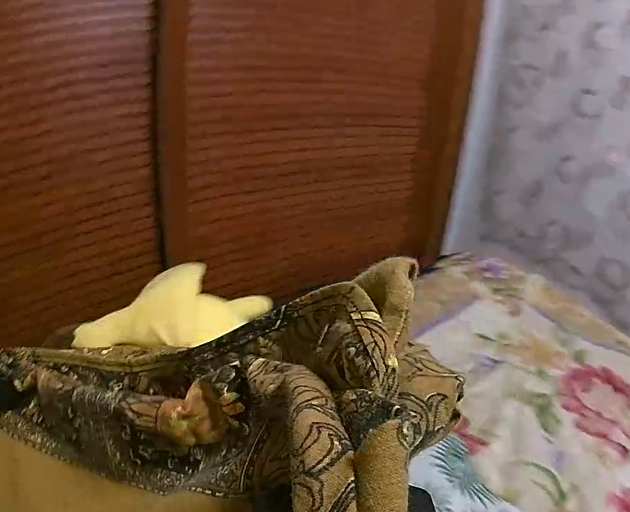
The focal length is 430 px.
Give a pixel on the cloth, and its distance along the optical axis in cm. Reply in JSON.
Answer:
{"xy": [219, 417], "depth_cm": 15.4}

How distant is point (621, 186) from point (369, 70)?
3.825ft

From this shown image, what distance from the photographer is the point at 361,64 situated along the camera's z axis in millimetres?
966

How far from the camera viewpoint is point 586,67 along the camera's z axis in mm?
1417

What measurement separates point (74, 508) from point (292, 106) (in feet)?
2.866

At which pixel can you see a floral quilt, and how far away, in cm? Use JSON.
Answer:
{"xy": [590, 417], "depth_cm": 70.8}

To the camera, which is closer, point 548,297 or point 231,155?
point 231,155

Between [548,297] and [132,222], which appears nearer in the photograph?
[132,222]

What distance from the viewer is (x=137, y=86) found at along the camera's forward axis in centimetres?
71.2

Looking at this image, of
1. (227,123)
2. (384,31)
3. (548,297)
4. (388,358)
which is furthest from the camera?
(548,297)

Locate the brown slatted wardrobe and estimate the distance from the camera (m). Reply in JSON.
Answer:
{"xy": [78, 95], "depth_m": 0.648}

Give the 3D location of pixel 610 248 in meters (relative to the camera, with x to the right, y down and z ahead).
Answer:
(1.201, -0.085, 1.495)

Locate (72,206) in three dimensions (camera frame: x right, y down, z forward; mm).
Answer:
(-446, -110, 717)

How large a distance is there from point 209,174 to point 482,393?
683 mm

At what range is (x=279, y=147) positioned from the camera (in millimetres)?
926

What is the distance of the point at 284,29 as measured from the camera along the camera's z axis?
812 millimetres

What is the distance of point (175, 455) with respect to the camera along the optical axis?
15.7 cm

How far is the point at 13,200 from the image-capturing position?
635 mm

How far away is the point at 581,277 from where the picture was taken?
161.8 cm

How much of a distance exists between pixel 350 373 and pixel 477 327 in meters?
0.930
